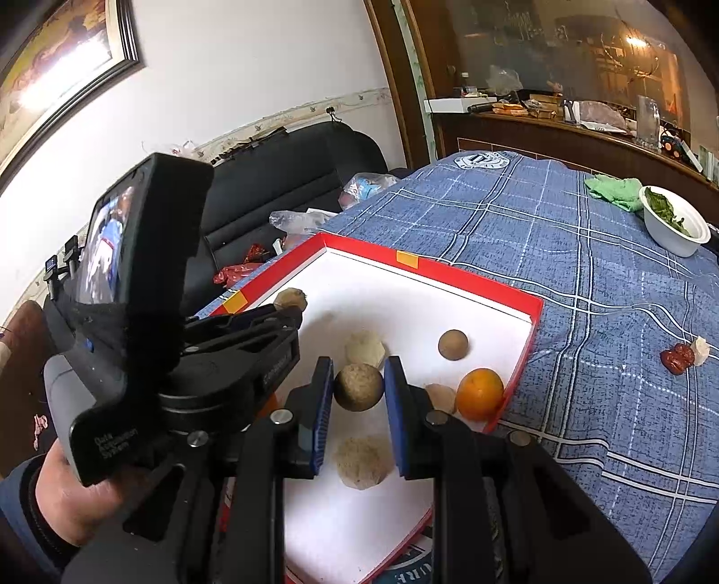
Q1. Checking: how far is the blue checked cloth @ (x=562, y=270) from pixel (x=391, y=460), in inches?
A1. 9.8

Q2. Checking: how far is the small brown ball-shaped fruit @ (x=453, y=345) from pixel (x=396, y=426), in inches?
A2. 4.7

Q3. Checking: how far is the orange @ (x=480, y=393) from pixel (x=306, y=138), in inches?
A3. 47.9

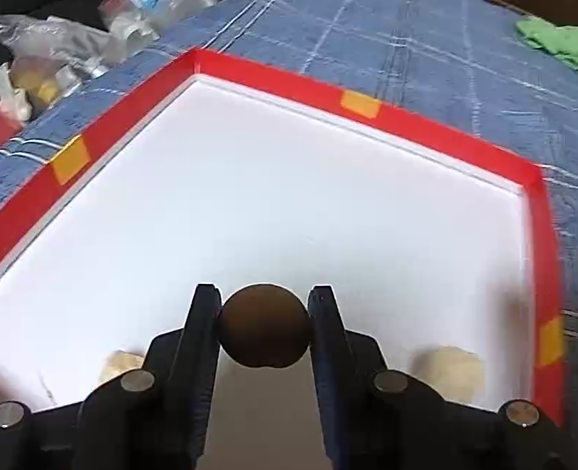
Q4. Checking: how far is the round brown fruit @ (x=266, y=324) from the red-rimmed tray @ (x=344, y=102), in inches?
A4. 8.3

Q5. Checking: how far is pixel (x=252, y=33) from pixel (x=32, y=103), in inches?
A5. 20.9

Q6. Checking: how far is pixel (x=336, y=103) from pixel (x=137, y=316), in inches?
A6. 7.4

